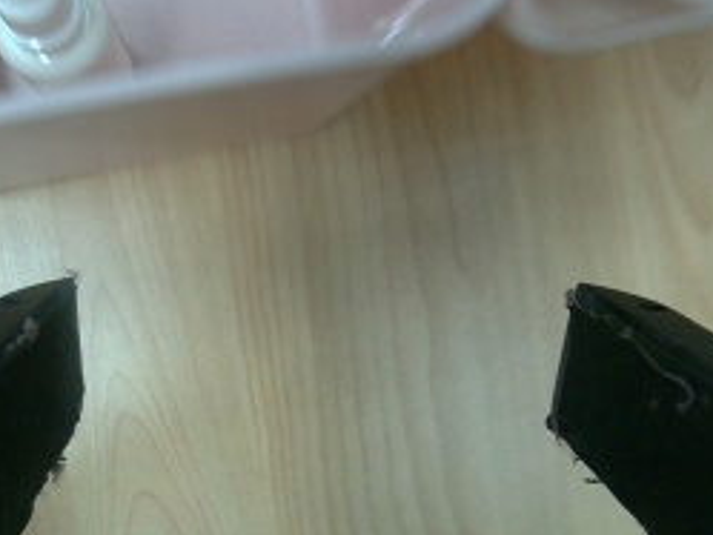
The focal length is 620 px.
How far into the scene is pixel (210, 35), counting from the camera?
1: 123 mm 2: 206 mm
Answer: 2
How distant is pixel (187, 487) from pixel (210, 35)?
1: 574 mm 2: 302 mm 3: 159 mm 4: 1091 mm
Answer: 3
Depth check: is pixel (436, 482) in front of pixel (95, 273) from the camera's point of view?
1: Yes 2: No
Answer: 2
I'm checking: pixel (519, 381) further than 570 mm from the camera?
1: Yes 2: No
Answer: 2
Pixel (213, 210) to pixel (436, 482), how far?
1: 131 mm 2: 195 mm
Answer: 1
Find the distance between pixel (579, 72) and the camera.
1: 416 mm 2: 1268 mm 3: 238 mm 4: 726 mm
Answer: 3
